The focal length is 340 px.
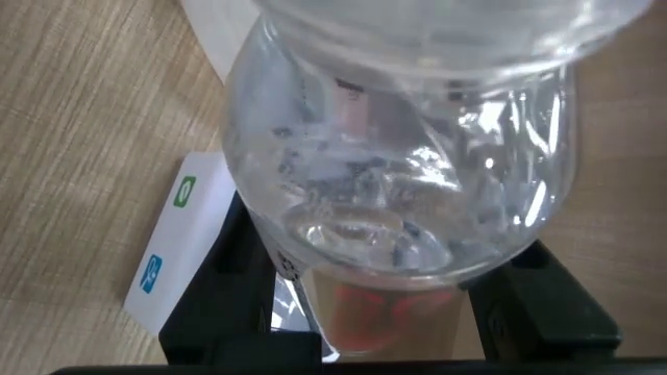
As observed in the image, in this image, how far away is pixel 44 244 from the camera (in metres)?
0.156

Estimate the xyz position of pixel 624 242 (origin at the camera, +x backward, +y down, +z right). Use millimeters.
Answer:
(-318, 55, 277)

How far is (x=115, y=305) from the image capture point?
0.174m

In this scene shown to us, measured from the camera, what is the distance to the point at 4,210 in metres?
0.147

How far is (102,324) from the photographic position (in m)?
0.171

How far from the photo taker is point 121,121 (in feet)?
0.576

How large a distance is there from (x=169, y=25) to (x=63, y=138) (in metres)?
0.083

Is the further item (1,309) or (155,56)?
(155,56)

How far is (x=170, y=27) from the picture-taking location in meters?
0.191

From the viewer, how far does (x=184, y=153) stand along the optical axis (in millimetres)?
196

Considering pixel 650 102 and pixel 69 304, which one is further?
pixel 650 102

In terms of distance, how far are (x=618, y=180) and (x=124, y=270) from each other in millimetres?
432

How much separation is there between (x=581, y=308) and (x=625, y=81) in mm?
418

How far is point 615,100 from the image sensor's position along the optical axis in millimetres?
364

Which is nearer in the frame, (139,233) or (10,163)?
(10,163)

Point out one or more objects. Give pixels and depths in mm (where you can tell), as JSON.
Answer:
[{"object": "scanner", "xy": [177, 250], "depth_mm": 152}, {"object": "bottle", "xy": [406, 177]}]

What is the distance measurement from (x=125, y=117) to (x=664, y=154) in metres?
0.447

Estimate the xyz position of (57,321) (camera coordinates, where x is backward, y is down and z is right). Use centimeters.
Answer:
(-16.0, 6.5, -13.1)
